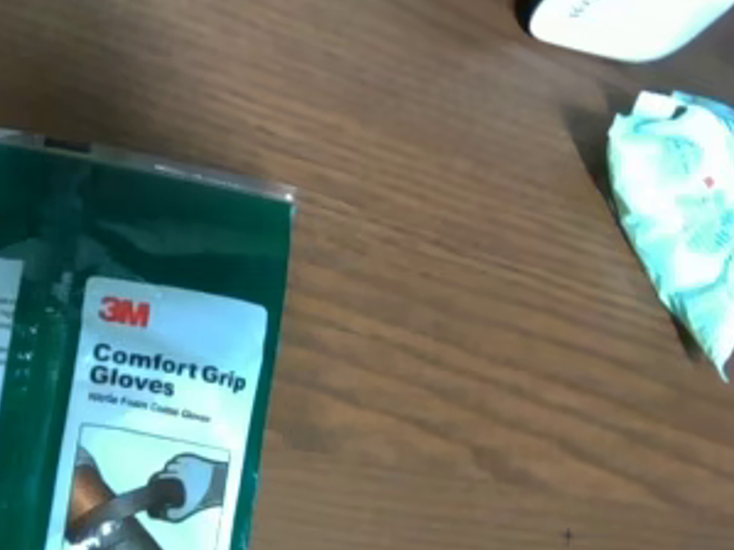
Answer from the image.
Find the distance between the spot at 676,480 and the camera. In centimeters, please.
37.5 centimeters
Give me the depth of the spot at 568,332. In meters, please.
0.366 meters
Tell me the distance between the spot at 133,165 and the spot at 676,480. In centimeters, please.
27.2 centimeters
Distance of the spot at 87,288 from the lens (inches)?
9.2 inches
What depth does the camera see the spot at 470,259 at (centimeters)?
34.8 centimeters
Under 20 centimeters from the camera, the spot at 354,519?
no
